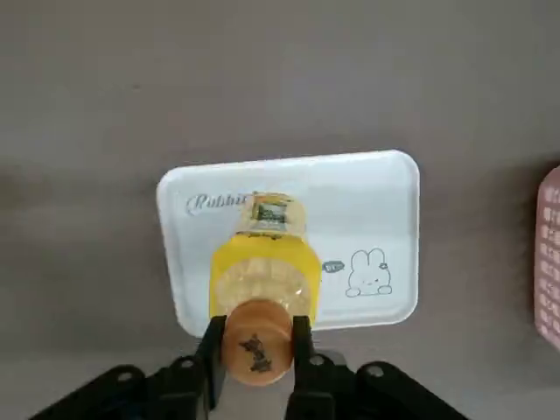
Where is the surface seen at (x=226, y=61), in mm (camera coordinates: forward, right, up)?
(371, -60, 165)

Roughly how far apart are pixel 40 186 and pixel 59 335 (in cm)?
20.0

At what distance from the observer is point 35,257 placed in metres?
0.423

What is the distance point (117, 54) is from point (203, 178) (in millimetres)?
162

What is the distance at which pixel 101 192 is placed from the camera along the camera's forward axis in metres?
0.404

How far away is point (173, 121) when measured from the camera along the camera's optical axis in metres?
0.386

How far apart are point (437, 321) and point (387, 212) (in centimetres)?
16.9

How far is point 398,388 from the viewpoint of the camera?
0.093 metres

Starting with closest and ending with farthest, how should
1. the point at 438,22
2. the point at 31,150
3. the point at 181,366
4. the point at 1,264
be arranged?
1. the point at 181,366
2. the point at 438,22
3. the point at 31,150
4. the point at 1,264

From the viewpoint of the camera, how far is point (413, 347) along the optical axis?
17.80 inches

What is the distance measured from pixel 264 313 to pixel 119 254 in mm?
348

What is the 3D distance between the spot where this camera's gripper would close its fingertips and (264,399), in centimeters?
37.8

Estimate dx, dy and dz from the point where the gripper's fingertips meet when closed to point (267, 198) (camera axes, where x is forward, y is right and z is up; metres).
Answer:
(0.120, -0.003, 0.065)

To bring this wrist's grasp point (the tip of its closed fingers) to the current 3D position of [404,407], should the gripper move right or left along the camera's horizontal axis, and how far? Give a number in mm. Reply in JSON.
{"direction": "right", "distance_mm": 40}

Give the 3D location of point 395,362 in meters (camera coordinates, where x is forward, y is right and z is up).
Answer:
(0.458, 0.156, -0.206)

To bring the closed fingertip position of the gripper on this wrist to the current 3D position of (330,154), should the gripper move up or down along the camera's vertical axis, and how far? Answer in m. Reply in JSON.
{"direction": "up", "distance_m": 0.121}

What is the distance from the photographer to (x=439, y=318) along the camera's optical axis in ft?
1.452

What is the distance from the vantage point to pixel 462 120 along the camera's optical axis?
1.263 feet

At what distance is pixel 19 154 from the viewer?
1.291 ft

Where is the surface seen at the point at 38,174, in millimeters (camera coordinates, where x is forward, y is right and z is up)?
(399, -288, 44)

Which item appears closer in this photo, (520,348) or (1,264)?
(1,264)

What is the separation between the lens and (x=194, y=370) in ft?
0.343

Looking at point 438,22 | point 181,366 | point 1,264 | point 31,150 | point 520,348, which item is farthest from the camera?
point 520,348

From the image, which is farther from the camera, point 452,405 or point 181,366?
point 452,405

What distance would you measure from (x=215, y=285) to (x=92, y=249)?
12.63 inches

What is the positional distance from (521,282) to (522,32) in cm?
29.5

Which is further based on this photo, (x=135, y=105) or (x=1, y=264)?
(x=1, y=264)
